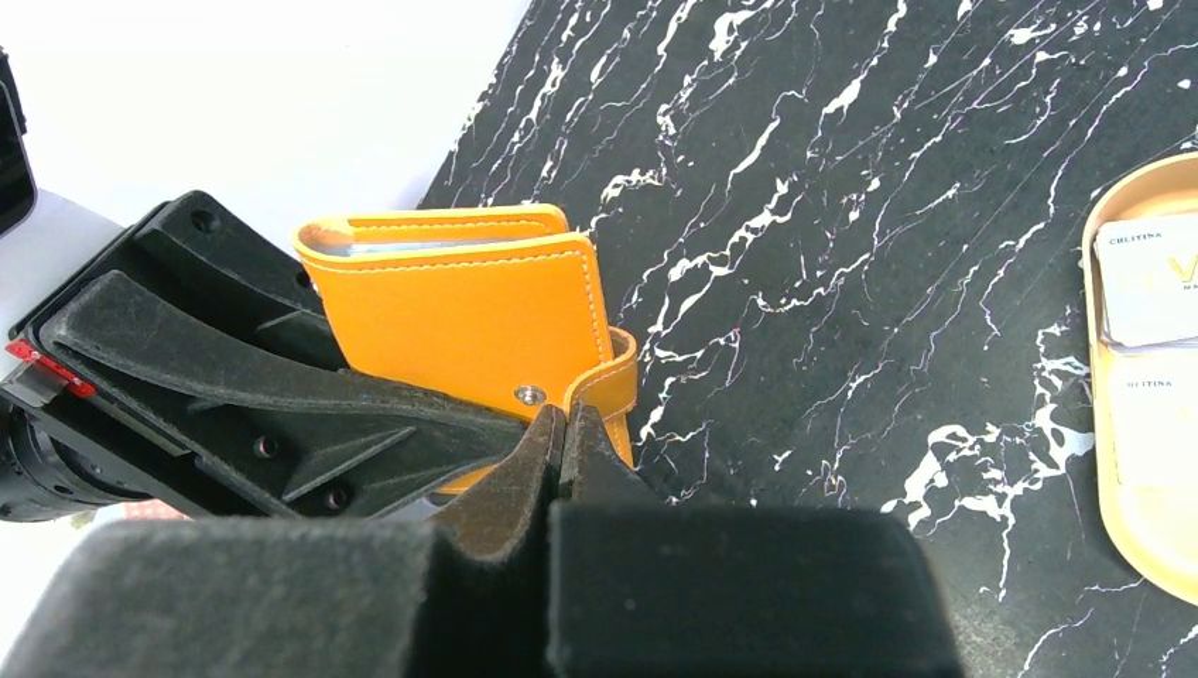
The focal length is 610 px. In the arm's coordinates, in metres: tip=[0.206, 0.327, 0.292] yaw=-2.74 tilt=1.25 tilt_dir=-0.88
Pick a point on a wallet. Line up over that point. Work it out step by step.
Wallet: at (459, 290)
Where the gripper would land: (884, 470)
Offset right in the image ≈ -0.015 m
Offset up in the image ≈ 0.030 m
Image right, in the arm's axes = (cos(yaw), sin(yaw)) = (cos(-2.74), sin(-2.74)) = (-0.920, -0.391)
Image up, in the arm's axes = (-sin(yaw), cos(yaw)) = (0.391, -0.920)
Move = offset right × image right + offset up × image up = -0.015 × (-0.920, -0.391) + 0.030 × (0.391, -0.920) = (0.026, -0.022) m
New position = tip + move = (0.206, 0.327) + (0.026, -0.022) = (0.232, 0.305) m
Length of the move = √(0.026² + (-0.022)²) = 0.034 m
Lined up already (within 0.02 m)? 0.034 ≥ 0.02, so no
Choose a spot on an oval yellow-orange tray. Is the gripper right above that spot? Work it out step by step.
Oval yellow-orange tray: at (1150, 514)
Where the gripper would land: (884, 470)
Offset right in the image ≈ 0.113 m
Offset up in the image ≈ -0.025 m
Image right, in the arm's axes = (cos(yaw), sin(yaw)) = (cos(-2.74), sin(-2.74)) = (-0.920, -0.391)
Image up, in the arm's axes = (-sin(yaw), cos(yaw)) = (0.391, -0.920)
Move = offset right × image right + offset up × image up = 0.113 × (-0.920, -0.391) + (-0.025) × (0.391, -0.920) = (-0.114, -0.021) m
New position = tip + move = (0.206, 0.327) + (-0.114, -0.021) = (0.092, 0.306) m
Length of the move = √((-0.114)² + (-0.021)²) = 0.116 m
Lined up (within 0.02 m)? 0.116 ≥ 0.02, so no
